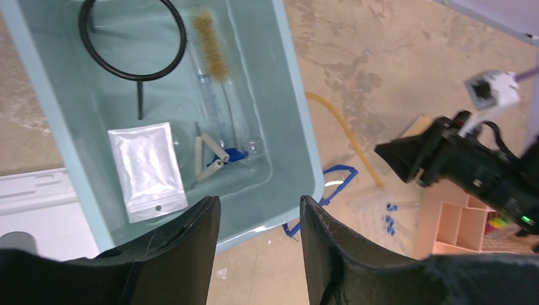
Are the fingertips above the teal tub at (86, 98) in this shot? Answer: No.
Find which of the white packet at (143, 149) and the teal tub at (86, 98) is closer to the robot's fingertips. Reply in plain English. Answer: Looks like the white packet.
